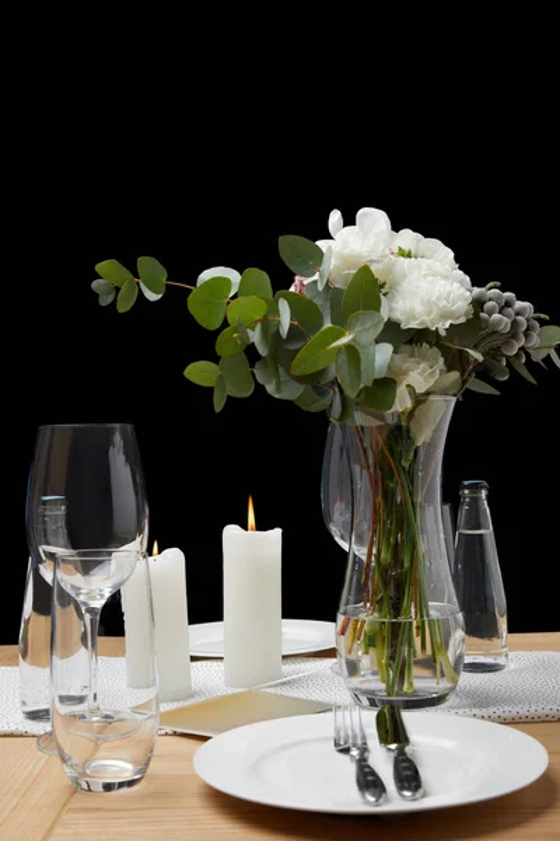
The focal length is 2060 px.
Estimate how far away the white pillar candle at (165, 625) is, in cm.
201.6
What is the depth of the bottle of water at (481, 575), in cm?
212.7
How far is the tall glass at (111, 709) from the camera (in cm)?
168.5
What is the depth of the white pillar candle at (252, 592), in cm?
208.0
